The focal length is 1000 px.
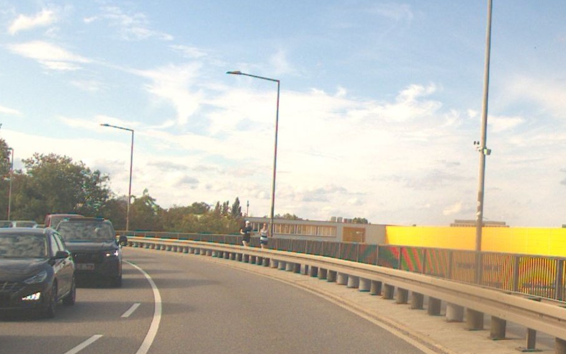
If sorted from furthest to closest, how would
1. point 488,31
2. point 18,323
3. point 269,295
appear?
point 488,31
point 269,295
point 18,323

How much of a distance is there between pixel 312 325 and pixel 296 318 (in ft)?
3.79

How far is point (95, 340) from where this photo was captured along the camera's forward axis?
1397 centimetres

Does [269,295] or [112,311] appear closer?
[112,311]

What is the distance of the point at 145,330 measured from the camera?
15.2 metres

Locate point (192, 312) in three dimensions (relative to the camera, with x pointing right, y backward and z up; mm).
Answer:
(-1648, -18349, -2350)

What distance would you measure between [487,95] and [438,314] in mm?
9348

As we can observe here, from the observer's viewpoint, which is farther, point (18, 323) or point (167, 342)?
point (18, 323)

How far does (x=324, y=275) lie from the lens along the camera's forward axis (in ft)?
94.9

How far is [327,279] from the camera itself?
27.9m

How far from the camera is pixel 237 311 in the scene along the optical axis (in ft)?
60.9

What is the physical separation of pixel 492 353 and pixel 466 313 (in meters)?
5.01

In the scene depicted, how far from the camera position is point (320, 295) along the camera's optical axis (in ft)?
74.7

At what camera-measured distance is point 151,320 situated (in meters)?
16.9

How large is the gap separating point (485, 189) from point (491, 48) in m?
3.38

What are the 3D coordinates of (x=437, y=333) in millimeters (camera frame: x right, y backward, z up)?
(2192, -13986, -2111)

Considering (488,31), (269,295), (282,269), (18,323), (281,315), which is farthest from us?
(282,269)

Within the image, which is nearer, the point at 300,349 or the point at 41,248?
the point at 300,349

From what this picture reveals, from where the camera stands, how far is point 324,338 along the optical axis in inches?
552

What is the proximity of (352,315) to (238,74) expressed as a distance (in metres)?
33.1

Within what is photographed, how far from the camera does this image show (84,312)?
18550mm

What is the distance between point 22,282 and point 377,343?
6.49 m

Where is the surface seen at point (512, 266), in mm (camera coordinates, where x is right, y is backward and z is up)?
(4978, -21392, -1854)
